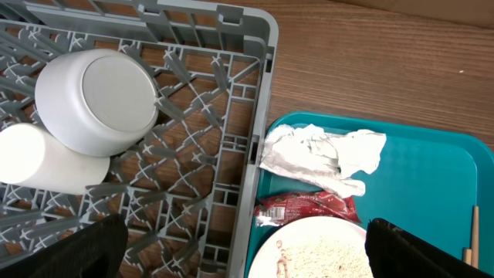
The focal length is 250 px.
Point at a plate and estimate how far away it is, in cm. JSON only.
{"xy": [314, 227], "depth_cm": 31.3}
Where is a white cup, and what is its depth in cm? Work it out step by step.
Pixel: (95, 95)
Edge pixels: (88, 50), (105, 156)
Size in the image = √((105 − 88)² + (156 − 50)²) = 107 px
True size ≈ 10.8 cm
Depth = focal length × true size ÷ size in the image = 250 × 10.8 ÷ 107 = 25.2 cm
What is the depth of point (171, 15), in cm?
29.6
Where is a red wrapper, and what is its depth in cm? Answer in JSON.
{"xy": [289, 207], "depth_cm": 31.6}
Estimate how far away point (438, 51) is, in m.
0.364
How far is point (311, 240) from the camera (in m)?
0.315
